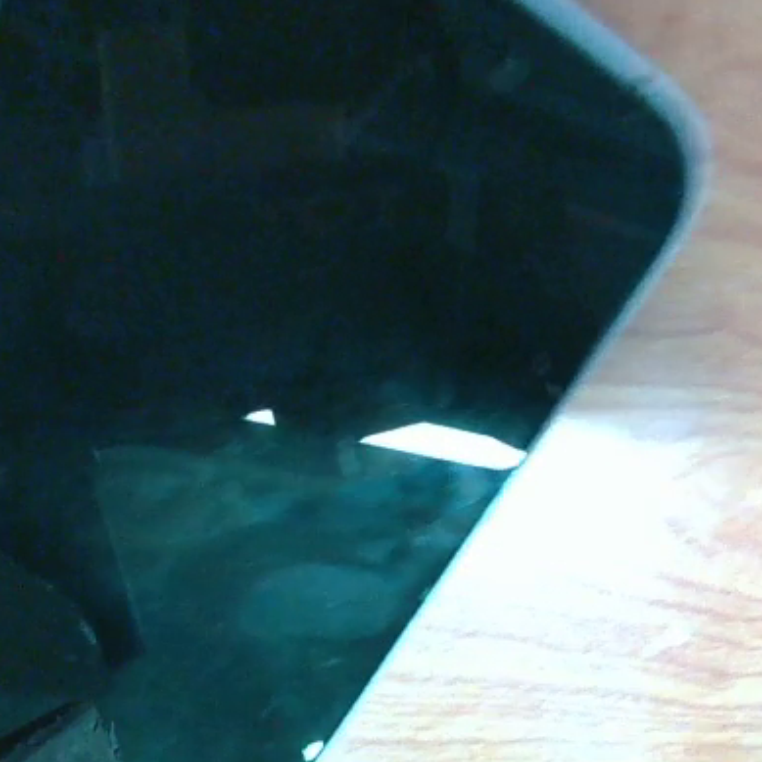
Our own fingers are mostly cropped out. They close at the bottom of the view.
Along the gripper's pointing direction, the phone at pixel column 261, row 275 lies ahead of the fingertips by 0.018 metres.
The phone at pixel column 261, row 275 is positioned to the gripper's left.
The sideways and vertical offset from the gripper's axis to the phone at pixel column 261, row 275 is 0.025 metres to the left and 0.055 metres up.
